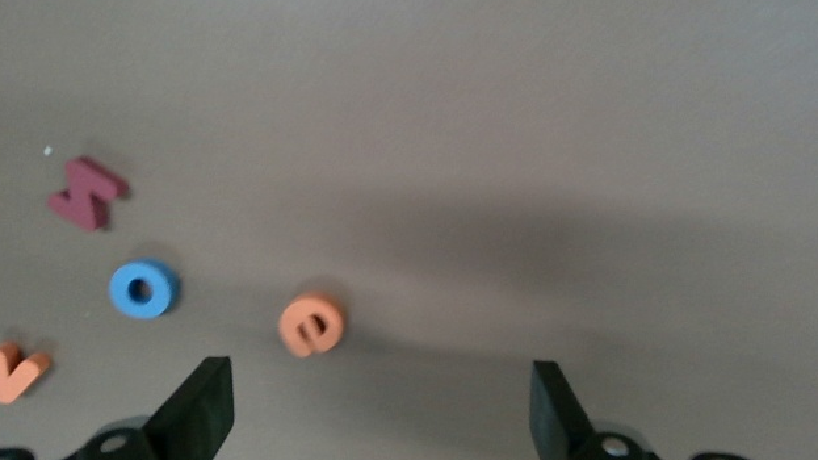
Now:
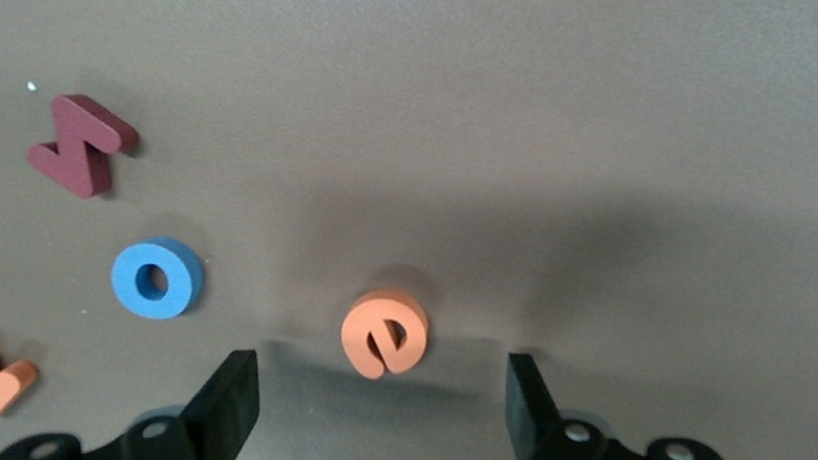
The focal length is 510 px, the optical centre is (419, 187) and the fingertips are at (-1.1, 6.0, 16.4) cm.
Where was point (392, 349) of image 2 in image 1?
[316, 335]
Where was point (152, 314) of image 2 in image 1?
[140, 315]
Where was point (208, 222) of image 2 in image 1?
[183, 244]
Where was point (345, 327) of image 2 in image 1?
[282, 321]
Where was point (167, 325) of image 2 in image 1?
[151, 323]
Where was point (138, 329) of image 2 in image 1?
[129, 326]
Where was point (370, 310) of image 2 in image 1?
[300, 308]
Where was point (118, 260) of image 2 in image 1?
[114, 277]
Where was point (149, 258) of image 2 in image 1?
[137, 274]
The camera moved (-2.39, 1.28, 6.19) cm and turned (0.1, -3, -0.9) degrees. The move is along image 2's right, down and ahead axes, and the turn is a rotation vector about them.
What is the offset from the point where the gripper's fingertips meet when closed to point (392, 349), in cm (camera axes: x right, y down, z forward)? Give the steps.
Match in image 1: (316, 335)
Lens distortion: small
With the camera's turn undone = (316, 335) rotated by (-0.1, 3, 0.9) degrees = (341, 333)
Parallax in x = 341 - 392 = -51 px
Pixels from centre = 341 - 419 = -78 px
Depth = (focal length × move right - pixels from centre × move ahead) / parallax = (510 × (-2.39) - (-78) × 6.19) / (-51) = (-1218.9 - (-482.82)) / (-51) = -736.08 / (-51) = 14.4 cm
Right of the camera = (x - centre x) × depth / focal length = (392 - 419) × 14.4 / 510 = -0.8 cm
Down from the camera = (y - centre y) × depth / focal length = (349 - 187) × 14.4 / 510 = 4.6 cm
Offset = (right, down, depth) - fingertips = (-0.8, 4.6, 14.4) - (-1.1, 6.0, 16.4) = (0.3, -1.4, -2.0) cm
Between the fingers? maybe
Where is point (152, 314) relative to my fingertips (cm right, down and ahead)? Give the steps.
Match in image 1: (140, 315)
Lens distortion: small, but the shift is too small to rely on once the turn is undone
Depth ≈ 15.3 cm
Right of the camera = (x - centre x) × depth / focal length = (152 - 419) × 15.3 / 510 = -8.0 cm
Down from the camera = (y - centre y) × depth / focal length = (314 - 187) × 15.3 / 510 = 3.8 cm
Offset = (right, down, depth) - fingertips = (-8.0, 3.8, 15.3) - (-1.1, 6.0, 16.4) = (-6.9, -2.2, -1.1) cm
Between the fingers? no
